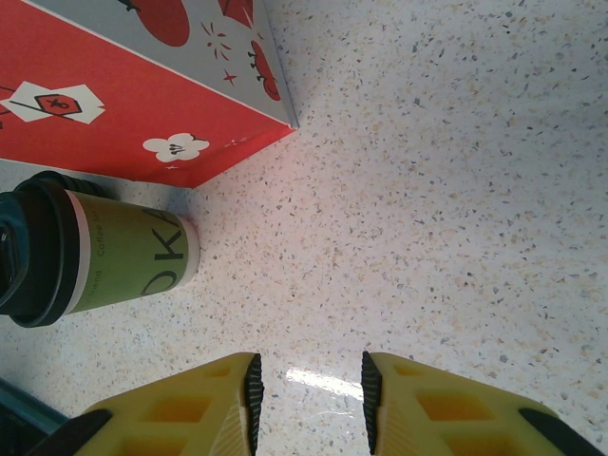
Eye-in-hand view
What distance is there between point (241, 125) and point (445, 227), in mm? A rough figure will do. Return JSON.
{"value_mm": 132}

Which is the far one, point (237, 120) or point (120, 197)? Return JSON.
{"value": "point (120, 197)"}

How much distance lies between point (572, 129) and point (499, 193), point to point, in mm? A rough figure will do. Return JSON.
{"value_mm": 42}

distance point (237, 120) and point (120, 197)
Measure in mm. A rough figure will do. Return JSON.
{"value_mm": 202}

